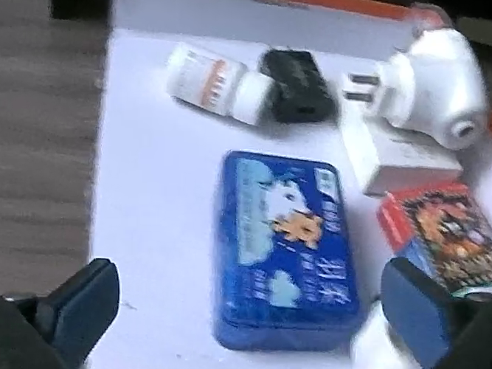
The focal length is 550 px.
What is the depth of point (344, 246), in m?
0.235
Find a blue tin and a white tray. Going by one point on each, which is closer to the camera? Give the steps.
Blue tin: at (285, 252), depth: about 22.6 cm
White tray: at (137, 156), depth: about 28.6 cm
Depths: 22.6 < 28.6
Closer to the camera: blue tin
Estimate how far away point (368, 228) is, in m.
0.288
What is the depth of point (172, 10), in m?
0.351
